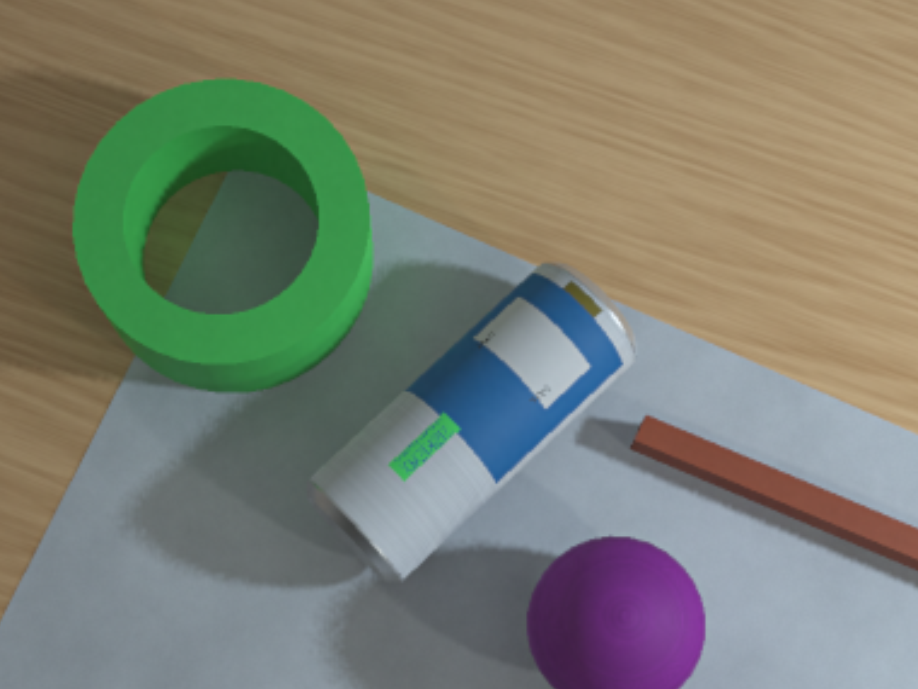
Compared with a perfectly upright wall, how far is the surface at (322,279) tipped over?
About 90 deg
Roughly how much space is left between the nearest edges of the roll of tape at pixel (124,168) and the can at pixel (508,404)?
About 1.5 inches
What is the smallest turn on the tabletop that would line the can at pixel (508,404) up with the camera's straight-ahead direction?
About 41 deg
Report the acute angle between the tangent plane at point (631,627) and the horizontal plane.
About 8 deg
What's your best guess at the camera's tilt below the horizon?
About 75 deg
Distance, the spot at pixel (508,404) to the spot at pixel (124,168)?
About 6.9 inches
